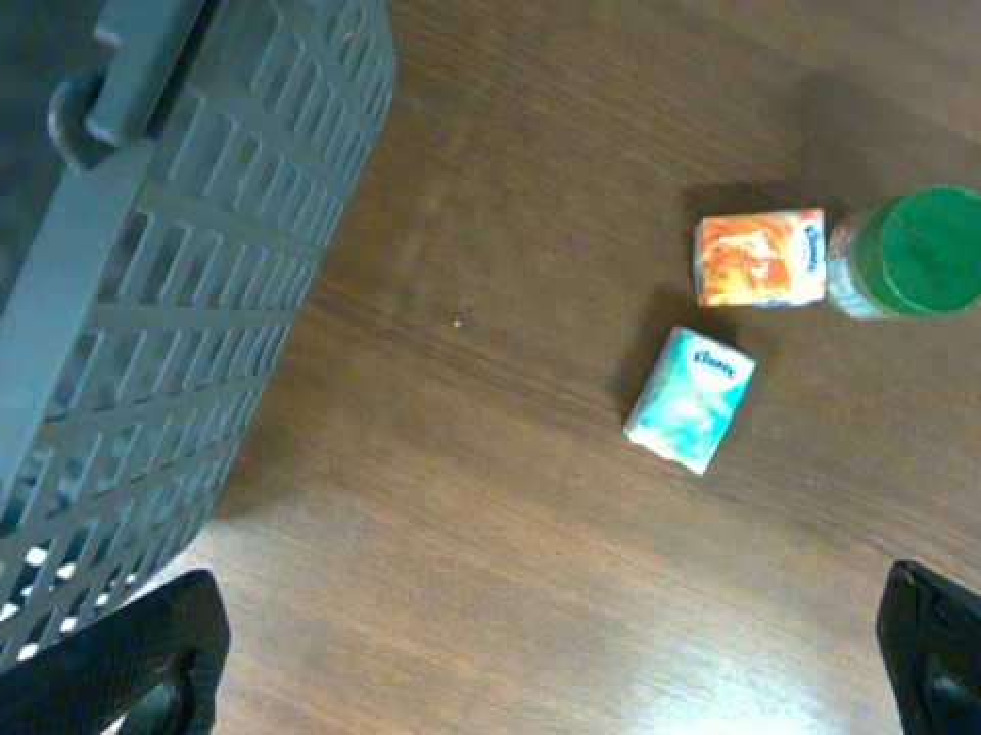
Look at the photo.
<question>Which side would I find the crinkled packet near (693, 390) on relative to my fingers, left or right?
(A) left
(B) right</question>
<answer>(B) right</answer>
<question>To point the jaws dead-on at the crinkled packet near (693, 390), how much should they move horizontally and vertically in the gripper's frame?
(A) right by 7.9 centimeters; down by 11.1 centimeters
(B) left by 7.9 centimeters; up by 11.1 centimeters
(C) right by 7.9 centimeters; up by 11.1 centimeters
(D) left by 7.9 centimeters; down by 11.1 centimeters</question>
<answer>(A) right by 7.9 centimeters; down by 11.1 centimeters</answer>
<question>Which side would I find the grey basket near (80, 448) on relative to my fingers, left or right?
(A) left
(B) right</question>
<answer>(A) left</answer>
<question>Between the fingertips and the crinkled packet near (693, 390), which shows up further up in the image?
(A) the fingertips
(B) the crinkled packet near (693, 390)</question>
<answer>(B) the crinkled packet near (693, 390)</answer>
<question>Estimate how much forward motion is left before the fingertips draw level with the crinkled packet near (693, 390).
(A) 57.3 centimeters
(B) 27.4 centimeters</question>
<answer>(B) 27.4 centimeters</answer>
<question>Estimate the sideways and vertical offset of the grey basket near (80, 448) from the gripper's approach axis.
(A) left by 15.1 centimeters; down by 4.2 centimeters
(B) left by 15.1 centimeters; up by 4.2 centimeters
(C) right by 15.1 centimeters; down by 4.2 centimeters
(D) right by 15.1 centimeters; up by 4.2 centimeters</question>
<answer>(A) left by 15.1 centimeters; down by 4.2 centimeters</answer>
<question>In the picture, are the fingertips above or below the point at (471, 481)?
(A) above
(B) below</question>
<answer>(B) below</answer>
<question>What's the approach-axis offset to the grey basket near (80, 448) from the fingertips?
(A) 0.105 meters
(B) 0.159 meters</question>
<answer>(A) 0.105 meters</answer>
